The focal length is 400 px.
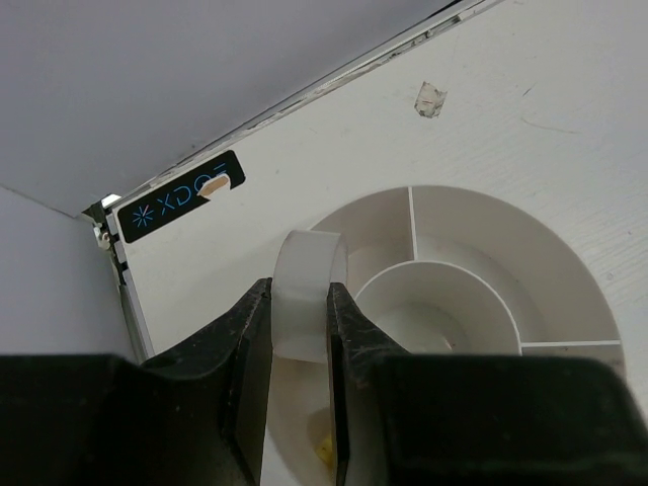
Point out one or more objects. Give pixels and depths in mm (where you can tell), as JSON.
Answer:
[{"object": "round white tub", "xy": [527, 254], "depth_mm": 181}, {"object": "clear plastic tape ring", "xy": [307, 293]}]

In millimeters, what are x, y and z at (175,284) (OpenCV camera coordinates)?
(-106, 28, 300)

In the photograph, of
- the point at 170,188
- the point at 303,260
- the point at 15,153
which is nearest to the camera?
the point at 303,260

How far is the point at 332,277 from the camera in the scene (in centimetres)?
14.8

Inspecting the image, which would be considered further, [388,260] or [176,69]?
[176,69]

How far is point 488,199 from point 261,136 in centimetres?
20.4

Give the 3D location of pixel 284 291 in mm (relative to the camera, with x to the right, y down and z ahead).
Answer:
(-11, 16, 141)

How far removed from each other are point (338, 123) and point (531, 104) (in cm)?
14.1

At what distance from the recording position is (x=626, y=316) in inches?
9.19

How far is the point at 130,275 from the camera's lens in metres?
0.331

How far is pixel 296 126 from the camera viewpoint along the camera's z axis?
0.320m

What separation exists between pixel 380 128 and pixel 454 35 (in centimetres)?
10.0

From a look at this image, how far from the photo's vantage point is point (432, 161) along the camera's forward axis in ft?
0.943

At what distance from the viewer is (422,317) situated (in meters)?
0.226

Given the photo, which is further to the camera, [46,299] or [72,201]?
[72,201]

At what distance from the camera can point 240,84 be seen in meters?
0.316

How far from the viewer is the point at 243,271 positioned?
0.958 feet
